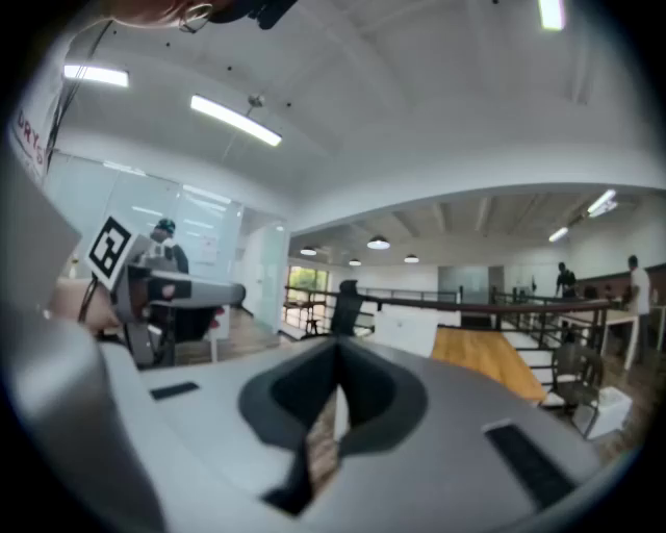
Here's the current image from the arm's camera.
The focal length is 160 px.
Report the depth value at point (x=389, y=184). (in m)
1.944 meters
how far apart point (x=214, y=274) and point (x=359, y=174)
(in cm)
287.9 centimeters
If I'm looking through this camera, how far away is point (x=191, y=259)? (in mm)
1926 millimeters
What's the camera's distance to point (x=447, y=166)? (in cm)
143.6 centimeters
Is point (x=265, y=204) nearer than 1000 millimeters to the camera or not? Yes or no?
no
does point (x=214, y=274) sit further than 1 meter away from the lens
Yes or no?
yes
